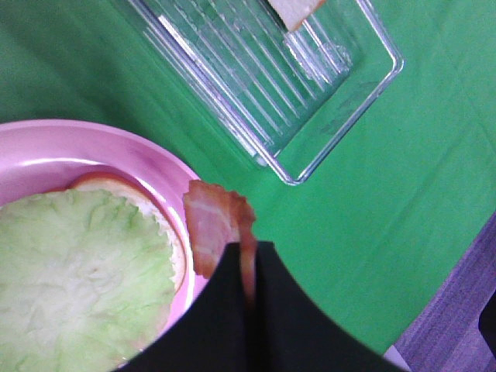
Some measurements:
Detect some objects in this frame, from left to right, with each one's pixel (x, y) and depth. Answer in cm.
- pink plate: [36, 156]; 21.7 cm
- green lettuce: [86, 284]; 21.7 cm
- bread slice: [138, 196]; 23.0 cm
- clear plastic container: [287, 99]; 30.4 cm

